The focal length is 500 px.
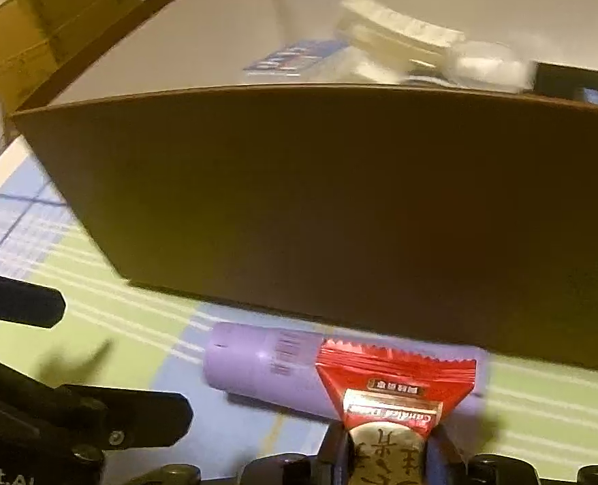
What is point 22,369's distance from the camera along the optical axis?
0.841 feet

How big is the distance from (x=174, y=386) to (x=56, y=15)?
111.0cm

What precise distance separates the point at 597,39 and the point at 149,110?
295mm

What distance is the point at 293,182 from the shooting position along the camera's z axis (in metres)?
0.161

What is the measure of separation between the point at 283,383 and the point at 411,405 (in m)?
0.067

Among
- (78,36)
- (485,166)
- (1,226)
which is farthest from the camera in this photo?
(78,36)

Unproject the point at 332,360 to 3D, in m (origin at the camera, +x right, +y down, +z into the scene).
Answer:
(0.009, 0.034, 0.144)

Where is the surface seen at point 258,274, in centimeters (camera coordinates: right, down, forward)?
(-1.7, 1.3, 21.2)

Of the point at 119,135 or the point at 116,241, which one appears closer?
the point at 119,135

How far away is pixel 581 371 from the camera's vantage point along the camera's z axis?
17.5cm

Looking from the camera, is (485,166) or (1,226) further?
(1,226)

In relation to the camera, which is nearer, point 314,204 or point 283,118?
point 283,118

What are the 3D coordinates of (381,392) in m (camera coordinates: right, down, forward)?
(0.022, 0.041, 0.133)

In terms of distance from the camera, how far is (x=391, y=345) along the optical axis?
208 millimetres

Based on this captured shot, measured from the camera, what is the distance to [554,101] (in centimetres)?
10.4

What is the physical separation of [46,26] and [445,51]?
102.1cm

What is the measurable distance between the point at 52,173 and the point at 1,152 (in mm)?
995

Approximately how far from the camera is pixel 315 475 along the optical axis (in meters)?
0.094

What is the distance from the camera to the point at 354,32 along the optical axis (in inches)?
12.63

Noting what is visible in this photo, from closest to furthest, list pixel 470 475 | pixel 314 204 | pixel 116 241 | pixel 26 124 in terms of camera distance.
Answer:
pixel 470 475 < pixel 314 204 < pixel 26 124 < pixel 116 241

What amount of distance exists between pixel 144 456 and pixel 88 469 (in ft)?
0.381

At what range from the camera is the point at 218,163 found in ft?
0.548

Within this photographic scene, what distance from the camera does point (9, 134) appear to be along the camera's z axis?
104.5 cm
